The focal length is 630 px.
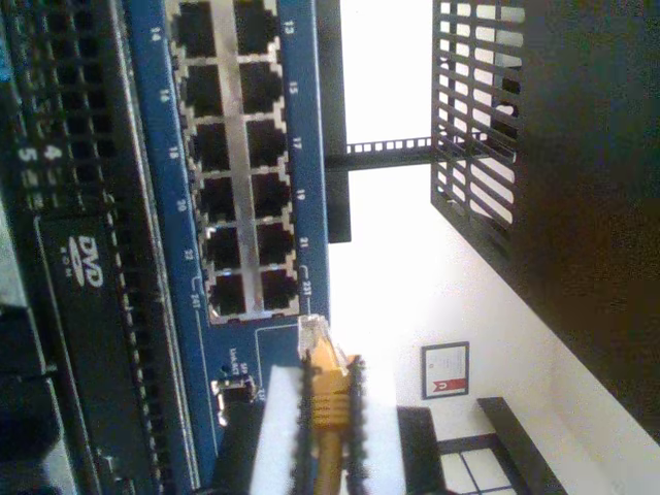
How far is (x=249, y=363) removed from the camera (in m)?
0.19

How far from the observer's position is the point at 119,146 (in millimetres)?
147

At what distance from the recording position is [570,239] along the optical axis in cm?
36.0

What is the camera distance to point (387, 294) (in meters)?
3.54

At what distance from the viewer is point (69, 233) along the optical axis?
0.15 meters

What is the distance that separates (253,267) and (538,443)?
4095mm

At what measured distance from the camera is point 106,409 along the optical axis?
17.2 centimetres

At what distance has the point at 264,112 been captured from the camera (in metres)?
0.16

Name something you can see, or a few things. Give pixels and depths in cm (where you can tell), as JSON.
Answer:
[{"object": "blue switch", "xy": [300, 155], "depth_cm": 16.7}, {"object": "cable", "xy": [330, 396]}, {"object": "port block", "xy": [238, 165], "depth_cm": 16.5}]

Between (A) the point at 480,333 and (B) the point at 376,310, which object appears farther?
(A) the point at 480,333

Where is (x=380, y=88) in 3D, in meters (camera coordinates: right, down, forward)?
(0.086, -0.318, 1.272)

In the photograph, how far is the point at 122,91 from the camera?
143 mm

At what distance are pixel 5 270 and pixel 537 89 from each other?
0.32 metres

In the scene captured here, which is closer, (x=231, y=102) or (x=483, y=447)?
(x=231, y=102)

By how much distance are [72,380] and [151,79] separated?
81 millimetres

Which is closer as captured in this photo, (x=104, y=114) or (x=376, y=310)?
(x=104, y=114)

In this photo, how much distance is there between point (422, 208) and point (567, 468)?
1808mm

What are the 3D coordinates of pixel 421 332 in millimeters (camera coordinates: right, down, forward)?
(496, 516, 3722)
